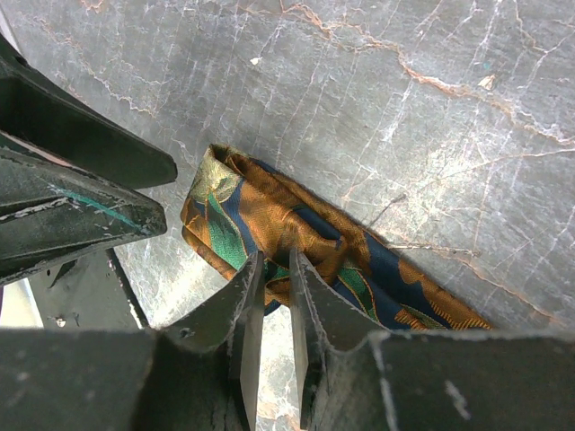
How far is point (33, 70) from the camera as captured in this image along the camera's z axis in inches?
6.82

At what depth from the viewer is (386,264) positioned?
140 millimetres

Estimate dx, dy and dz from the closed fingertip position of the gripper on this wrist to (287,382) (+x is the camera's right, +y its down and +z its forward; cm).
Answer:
(0.4, 5.8, 2.5)

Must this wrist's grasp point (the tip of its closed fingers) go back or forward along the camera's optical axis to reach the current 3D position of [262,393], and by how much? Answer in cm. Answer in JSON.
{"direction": "forward", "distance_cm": 3.3}

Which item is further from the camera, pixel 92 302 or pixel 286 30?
pixel 92 302

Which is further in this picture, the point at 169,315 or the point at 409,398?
the point at 169,315

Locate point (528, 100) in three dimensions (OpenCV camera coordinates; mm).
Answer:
(75, -36, 121)

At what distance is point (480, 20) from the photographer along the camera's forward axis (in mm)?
129

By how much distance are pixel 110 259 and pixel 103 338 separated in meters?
0.254

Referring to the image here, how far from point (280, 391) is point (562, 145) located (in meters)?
0.145

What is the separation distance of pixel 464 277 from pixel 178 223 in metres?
0.153

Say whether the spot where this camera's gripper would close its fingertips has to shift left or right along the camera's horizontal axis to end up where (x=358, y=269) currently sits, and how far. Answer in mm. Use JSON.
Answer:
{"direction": "right", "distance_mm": 30}

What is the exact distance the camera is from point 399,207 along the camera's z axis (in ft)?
0.474

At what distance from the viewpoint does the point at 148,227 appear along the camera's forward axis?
15.2 centimetres

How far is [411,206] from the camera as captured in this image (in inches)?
5.59

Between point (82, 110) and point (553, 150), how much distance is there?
0.183 m

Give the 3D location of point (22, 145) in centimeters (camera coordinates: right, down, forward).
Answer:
(-9.0, -2.4, 12.8)

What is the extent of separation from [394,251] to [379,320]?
2.7 centimetres

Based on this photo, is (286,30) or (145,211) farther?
(286,30)

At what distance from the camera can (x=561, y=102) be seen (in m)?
0.116

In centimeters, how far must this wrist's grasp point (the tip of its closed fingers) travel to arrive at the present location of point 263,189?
3.1

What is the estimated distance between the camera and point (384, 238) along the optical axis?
148 mm

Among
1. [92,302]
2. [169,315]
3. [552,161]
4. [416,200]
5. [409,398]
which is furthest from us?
[92,302]

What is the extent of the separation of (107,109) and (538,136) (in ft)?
0.849

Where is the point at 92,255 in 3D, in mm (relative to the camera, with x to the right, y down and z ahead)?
(-141, 29, 277)

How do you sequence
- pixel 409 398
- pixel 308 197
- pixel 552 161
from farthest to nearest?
pixel 308 197 > pixel 552 161 > pixel 409 398

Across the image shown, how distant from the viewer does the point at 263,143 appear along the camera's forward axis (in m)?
0.184
